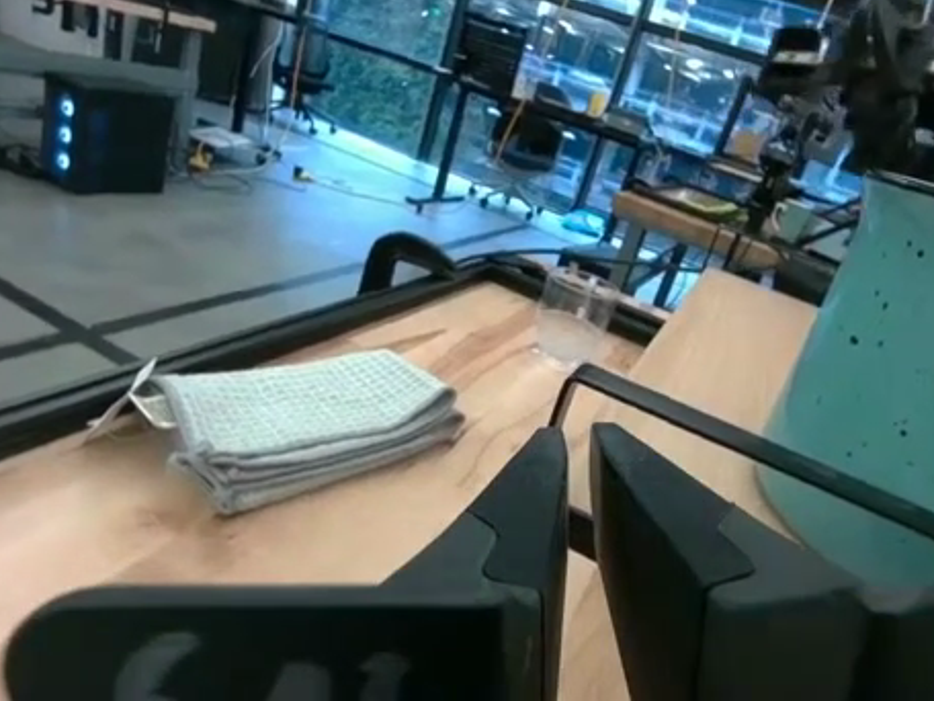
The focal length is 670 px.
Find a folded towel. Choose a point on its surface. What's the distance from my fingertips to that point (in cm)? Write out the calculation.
Where the fingertips would meet: at (574, 455), depth ~ 11.0 cm
Folded towel: at (304, 425), depth ~ 38.8 cm
Forward = object depth - fingertip depth = 38.8 - 11.0 = 27.8 cm
Right of the fingertips ~ -13.2 cm
Down from the fingertips ~ 3.1 cm
Total distance = sqrt(forward**2 + right**2 + down**2) = sqrt(27.8**2 + (-13.2)**2 + 3.1**2) = 30.9 cm
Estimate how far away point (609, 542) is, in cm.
9.0
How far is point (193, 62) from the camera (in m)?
3.43
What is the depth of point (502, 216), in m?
4.88
